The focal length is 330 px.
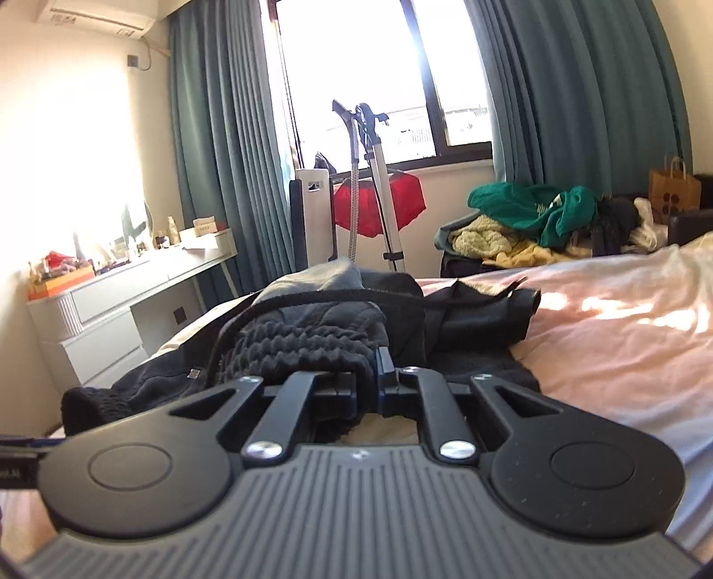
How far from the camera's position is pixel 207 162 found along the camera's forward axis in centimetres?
182.6

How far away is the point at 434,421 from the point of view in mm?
67

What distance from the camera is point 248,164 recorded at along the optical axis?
1.769m

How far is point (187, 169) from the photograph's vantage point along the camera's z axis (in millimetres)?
1864

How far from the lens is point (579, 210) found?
3.428 ft

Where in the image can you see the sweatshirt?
[311,338]

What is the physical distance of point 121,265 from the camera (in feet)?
3.890

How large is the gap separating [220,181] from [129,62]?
108.2 centimetres

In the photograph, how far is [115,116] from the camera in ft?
4.378

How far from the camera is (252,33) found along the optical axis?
1.526 m

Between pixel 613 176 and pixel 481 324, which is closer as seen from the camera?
pixel 481 324

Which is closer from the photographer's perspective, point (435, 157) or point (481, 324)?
point (481, 324)

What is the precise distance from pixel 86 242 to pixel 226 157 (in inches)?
39.30

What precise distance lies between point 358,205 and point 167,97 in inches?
65.78

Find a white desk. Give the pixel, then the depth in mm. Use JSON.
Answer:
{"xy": [133, 285], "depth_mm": 1141}

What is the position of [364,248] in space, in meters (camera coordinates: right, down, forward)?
(0.005, -0.140, 1.599)

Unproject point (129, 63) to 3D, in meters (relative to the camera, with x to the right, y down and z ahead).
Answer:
(-1.463, -1.339, 1.358)

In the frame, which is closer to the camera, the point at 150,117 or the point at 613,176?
the point at 613,176

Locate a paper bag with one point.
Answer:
(672, 187)

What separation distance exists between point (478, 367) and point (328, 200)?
1.068m
